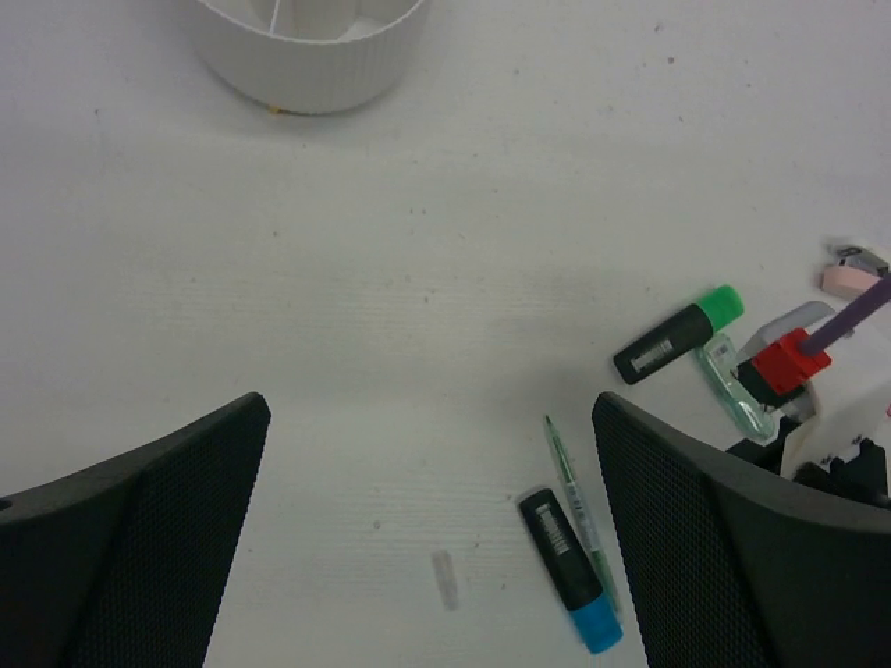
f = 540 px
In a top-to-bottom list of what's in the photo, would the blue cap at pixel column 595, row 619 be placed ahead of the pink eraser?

no

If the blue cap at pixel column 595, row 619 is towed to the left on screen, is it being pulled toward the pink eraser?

no

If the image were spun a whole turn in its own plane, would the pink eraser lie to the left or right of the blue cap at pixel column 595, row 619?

right

